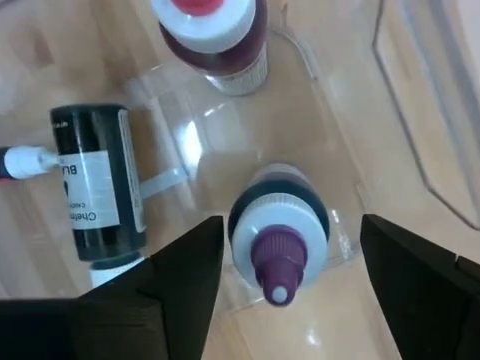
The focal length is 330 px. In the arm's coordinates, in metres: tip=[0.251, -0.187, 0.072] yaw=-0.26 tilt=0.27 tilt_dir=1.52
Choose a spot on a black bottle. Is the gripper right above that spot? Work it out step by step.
Black bottle: at (101, 195)
Where the gripper would land: (300, 233)
Offset right in the image ≈ -0.094 m
Offset up in the image ≈ 0.005 m
Image right, in the arm's axes = (cos(yaw), sin(yaw)) = (cos(-0.26), sin(-0.26)) = (0.966, -0.257)
Image up, in the arm's axes = (-sin(yaw), cos(yaw)) = (0.257, 0.966)
Move = offset right * image right + offset up * image up = -0.094 * (0.966, -0.257) + 0.005 * (0.257, 0.966) = (-0.090, 0.029) m
Goal = tip + move = (0.251, -0.187) + (-0.090, 0.029) = (0.161, -0.158) m
Length of the move = sqrt((-0.090)^2 + 0.029^2) = 0.095 m
Lined up (within 0.02 m)? 0.095 >= 0.02, so no
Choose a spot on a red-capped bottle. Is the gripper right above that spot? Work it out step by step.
Red-capped bottle: at (213, 36)
Where the gripper would land: (300, 233)
Offset right in the image ≈ -0.025 m
Offset up in the image ≈ 0.058 m
Image right, in the arm's axes = (cos(yaw), sin(yaw)) = (cos(-0.26), sin(-0.26)) = (0.966, -0.257)
Image up, in the arm's axes = (-sin(yaw), cos(yaw)) = (0.257, 0.966)
Move = offset right * image right + offset up * image up = -0.025 * (0.966, -0.257) + 0.058 * (0.257, 0.966) = (-0.009, 0.062) m
Goal = tip + move = (0.251, -0.187) + (-0.009, 0.062) = (0.242, -0.125) m
Length of the move = sqrt((-0.009)^2 + 0.062^2) = 0.063 m
Lined up (within 0.02 m)? 0.063 >= 0.02, so no
